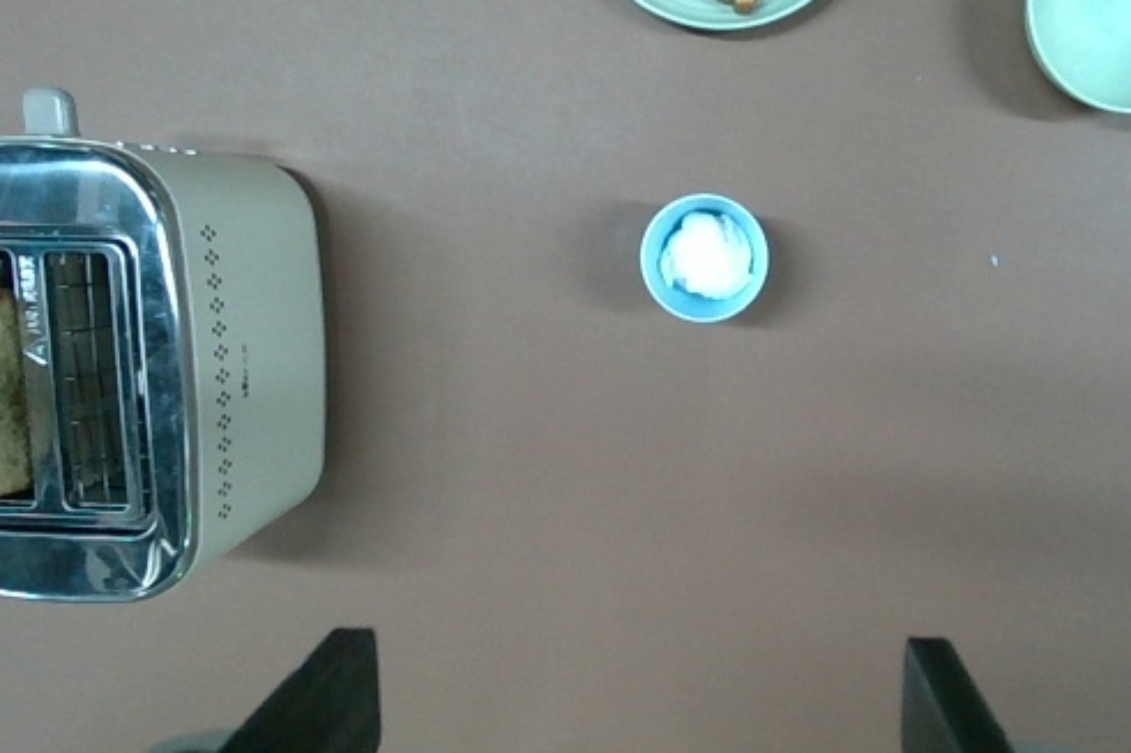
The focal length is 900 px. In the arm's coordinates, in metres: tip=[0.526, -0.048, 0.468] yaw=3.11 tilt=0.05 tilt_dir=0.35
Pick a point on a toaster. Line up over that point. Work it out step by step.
Toaster: at (162, 275)
Where the gripper would land: (713, 366)
Error right in the picture ≈ -0.281 m
Error up in the picture ≈ 0.074 m
Picture right, in the arm's axes = (cos(yaw), sin(yaw)) = (cos(3.11), sin(3.11)) = (-1.000, 0.032)
Picture up, in the arm's axes = (-sin(yaw), cos(yaw)) = (-0.032, -1.000)
Move = error right · picture right + error up · picture up = -0.281 · (-1.000, 0.032) + 0.074 · (-0.032, -1.000) = (0.279, -0.083) m
Target = tip + move = (0.526, -0.048) + (0.279, -0.083) = (0.805, -0.131) m
Distance to move = √(0.279² + (-0.083)²) = 0.291 m
Lined up to begin with (within 0.02 m)? 0.291 ≥ 0.02, so no
